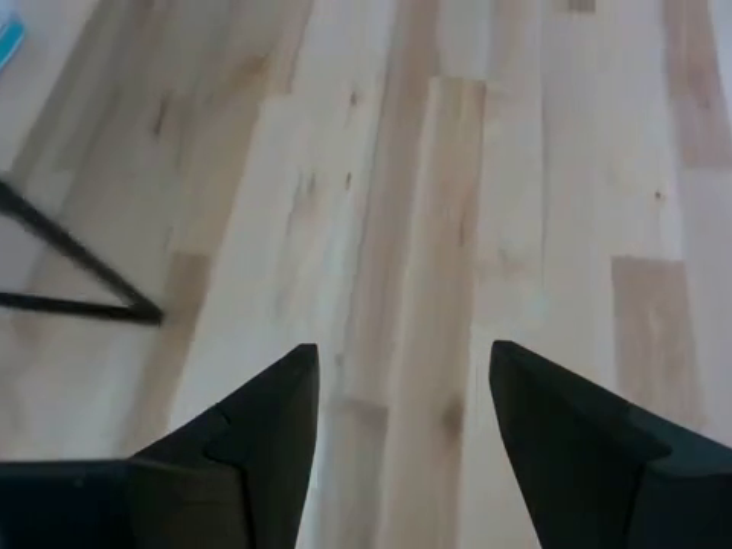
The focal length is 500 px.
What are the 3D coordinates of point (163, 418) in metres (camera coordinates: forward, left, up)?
(0.298, 0.124, -0.088)

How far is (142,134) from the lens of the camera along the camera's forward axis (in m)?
0.39

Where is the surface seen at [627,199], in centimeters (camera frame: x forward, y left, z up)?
(34.4, -18.1, 5.2)

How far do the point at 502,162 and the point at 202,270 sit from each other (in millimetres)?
228

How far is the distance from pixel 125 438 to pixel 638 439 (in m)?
0.30

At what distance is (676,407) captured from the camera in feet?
0.94

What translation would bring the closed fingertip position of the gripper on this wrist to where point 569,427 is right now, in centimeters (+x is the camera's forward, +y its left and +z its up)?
(-3.7, -2.2, -0.2)

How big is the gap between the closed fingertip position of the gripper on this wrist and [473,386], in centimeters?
20.1

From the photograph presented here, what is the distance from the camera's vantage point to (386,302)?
1.056 feet

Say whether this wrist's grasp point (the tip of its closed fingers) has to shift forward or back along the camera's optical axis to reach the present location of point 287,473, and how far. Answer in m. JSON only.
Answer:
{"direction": "back", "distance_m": 0.033}

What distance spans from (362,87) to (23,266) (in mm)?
287

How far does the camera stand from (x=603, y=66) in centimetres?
39.5

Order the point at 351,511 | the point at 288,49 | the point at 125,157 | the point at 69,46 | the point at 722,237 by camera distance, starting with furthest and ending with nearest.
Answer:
the point at 288,49
the point at 125,157
the point at 722,237
the point at 351,511
the point at 69,46

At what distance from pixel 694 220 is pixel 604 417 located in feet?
1.08

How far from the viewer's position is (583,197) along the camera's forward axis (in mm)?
347

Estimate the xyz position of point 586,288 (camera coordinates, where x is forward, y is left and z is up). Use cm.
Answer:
(31.9, -14.2, -0.9)

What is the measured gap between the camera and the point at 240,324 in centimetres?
32.1

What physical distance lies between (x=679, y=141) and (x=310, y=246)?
0.917 ft

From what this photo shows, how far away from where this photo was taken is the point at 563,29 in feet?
1.36

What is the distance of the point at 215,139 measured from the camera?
385mm

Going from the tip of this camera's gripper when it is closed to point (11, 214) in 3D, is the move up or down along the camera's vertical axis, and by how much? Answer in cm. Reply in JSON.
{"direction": "up", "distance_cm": 4.5}

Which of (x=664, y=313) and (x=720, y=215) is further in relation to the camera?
(x=720, y=215)

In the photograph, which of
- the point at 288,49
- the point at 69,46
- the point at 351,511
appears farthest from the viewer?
the point at 288,49

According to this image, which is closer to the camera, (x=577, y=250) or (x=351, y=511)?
(x=351, y=511)

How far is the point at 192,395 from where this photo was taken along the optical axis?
0.995ft

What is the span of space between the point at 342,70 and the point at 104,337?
274 millimetres

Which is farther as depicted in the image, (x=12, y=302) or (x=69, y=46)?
(x=12, y=302)
